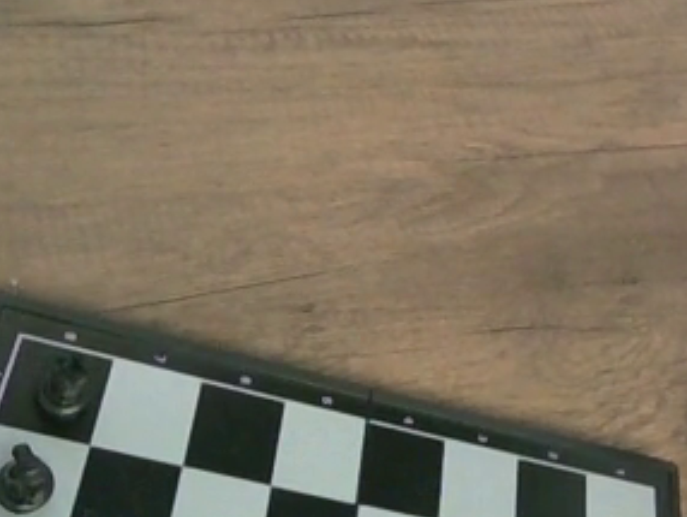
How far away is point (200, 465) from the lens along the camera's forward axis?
1.083 ft

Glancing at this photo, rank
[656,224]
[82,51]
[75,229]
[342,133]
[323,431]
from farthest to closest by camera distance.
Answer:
1. [656,224]
2. [342,133]
3. [82,51]
4. [75,229]
5. [323,431]

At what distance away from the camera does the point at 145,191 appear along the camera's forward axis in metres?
0.391

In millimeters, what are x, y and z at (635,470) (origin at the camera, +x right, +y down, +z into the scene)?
(122, 88, 387)

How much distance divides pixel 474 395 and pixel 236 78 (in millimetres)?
178

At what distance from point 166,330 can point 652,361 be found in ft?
0.741

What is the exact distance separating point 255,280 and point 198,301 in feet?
0.086

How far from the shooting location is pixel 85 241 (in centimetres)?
37.2

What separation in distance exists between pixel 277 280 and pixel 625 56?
0.267 meters

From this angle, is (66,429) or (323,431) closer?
(66,429)

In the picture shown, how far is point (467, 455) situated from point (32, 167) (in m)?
0.205

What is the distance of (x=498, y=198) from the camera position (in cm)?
45.2

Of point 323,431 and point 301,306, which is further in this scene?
point 301,306

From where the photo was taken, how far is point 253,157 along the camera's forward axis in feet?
1.364

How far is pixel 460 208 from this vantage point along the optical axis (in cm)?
44.1

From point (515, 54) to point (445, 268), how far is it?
5.77 inches

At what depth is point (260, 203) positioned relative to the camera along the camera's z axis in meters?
0.407

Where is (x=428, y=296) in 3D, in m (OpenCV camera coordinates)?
(0.038, 0.017, 0.413)

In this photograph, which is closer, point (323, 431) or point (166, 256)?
point (323, 431)

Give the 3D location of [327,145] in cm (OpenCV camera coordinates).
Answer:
(-0.7, -5.2, 43.2)

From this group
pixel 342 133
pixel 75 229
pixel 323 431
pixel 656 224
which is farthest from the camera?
pixel 656 224

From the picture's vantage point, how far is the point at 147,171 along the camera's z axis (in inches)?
15.58

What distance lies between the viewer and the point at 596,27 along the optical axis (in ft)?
1.757
